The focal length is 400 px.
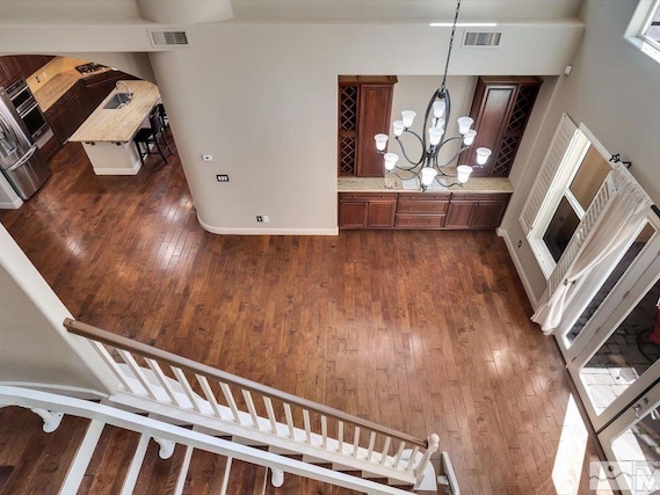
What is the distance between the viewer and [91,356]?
83.4 inches

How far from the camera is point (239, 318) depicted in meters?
4.79

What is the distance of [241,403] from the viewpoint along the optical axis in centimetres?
399

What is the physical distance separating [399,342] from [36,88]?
765 cm

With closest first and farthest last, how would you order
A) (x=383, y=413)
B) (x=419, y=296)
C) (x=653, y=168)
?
(x=653, y=168), (x=383, y=413), (x=419, y=296)

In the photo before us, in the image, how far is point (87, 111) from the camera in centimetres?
783

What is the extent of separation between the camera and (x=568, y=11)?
392cm

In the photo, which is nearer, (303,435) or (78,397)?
(78,397)

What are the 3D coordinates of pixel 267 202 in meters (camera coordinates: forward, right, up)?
(5.41, -0.84, 0.61)

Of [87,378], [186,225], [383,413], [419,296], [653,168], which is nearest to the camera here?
[87,378]

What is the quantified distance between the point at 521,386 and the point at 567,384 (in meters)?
0.50

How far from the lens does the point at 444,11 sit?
12.7 ft

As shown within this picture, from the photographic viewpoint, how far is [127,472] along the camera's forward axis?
229 centimetres

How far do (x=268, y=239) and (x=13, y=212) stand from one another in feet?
12.7

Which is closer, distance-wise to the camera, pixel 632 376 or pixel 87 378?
pixel 87 378

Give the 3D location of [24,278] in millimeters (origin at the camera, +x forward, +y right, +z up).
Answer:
(1727, -1298, -133)

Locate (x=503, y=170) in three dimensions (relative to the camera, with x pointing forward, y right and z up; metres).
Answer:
(5.40, 2.39, 1.05)

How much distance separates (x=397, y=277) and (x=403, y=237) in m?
0.79

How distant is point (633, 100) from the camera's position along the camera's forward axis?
10.4ft

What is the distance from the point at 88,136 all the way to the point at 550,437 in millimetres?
7270

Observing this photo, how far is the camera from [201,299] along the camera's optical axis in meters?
4.97

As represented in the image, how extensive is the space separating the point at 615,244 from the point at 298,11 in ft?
11.7

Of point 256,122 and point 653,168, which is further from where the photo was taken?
point 256,122
